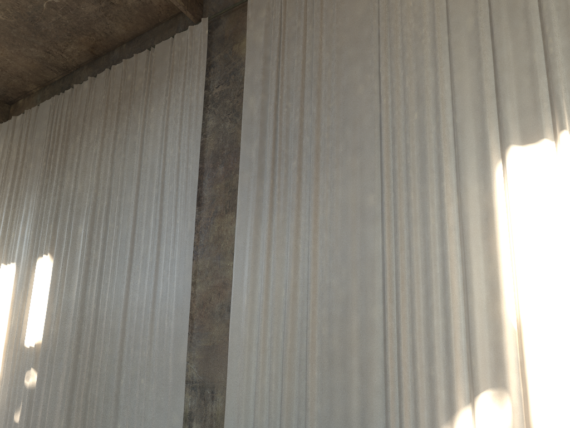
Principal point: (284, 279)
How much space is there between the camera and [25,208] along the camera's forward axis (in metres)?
11.9

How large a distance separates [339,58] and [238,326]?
14.6 ft

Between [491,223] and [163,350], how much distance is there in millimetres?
5529

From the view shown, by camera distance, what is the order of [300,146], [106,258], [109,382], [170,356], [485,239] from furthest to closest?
[106,258], [109,382], [170,356], [300,146], [485,239]

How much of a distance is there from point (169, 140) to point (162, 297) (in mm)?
3146

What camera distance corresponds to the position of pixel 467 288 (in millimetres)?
5812

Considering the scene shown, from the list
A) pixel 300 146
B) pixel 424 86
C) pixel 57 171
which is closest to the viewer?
pixel 424 86

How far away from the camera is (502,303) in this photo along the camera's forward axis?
5.57 metres

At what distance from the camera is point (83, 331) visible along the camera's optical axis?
9.75m

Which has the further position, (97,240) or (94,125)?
(94,125)

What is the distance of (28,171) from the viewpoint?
40.1 feet

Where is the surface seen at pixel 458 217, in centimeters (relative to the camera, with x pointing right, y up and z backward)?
(218, 79, -615)

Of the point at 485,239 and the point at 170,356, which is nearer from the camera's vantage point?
the point at 485,239

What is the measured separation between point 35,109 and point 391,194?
10.5 m

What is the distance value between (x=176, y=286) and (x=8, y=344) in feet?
17.3

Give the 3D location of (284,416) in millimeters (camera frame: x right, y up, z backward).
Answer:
(-4, -1870, -6746)

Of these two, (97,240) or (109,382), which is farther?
(97,240)

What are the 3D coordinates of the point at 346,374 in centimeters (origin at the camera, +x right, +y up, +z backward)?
(81, -124, -644)

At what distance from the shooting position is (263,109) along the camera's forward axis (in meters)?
8.30

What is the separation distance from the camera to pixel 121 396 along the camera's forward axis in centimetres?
873

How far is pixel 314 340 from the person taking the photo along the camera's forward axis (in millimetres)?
6816

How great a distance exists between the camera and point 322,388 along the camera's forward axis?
21.7 ft

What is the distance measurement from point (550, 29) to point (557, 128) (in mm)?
1300
